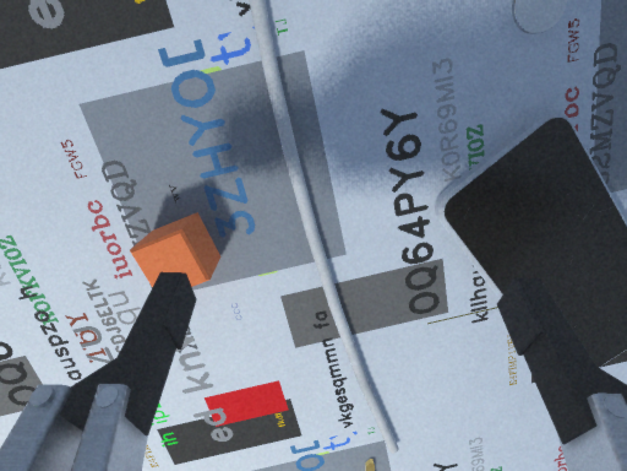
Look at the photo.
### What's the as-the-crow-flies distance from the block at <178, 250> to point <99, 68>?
8.2 cm

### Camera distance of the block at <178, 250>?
14.2 cm

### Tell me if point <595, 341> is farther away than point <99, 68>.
Yes

